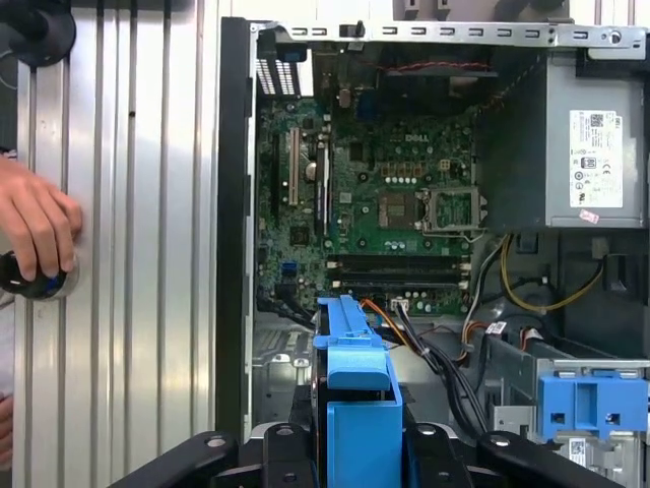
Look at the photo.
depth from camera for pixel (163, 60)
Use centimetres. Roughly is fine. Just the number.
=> 48
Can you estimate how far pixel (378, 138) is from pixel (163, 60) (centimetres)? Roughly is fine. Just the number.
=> 28
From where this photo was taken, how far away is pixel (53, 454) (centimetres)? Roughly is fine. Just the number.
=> 48
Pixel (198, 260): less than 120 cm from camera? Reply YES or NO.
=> YES
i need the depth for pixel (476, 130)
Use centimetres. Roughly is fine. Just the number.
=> 46
